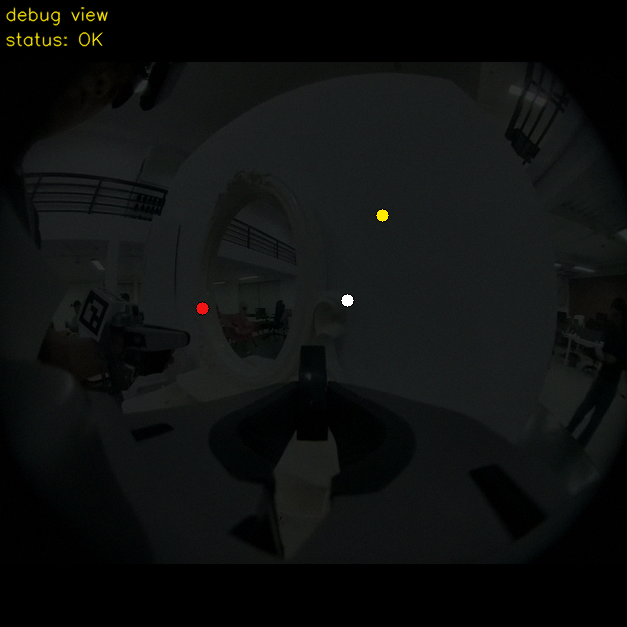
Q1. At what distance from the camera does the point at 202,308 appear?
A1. 0.526m

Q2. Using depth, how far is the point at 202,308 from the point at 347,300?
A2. 0.573m

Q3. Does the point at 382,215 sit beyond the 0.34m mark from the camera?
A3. No

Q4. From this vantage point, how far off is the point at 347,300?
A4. 0.280m

